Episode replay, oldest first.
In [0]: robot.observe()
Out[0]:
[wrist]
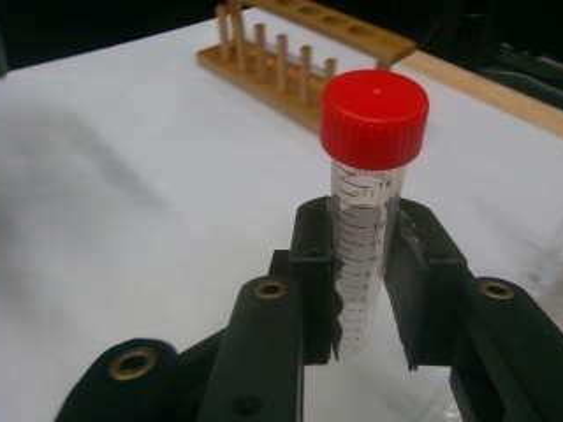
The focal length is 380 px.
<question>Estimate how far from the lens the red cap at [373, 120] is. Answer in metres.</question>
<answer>0.057</answer>
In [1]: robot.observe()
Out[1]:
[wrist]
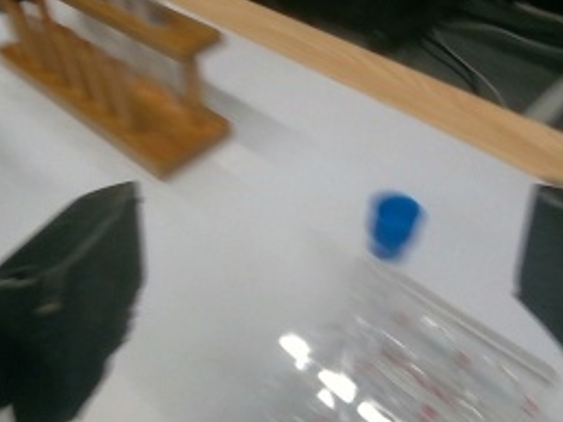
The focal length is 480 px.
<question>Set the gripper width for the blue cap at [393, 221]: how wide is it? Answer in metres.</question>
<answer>0.015</answer>
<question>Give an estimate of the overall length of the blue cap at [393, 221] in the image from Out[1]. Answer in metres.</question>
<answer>0.023</answer>
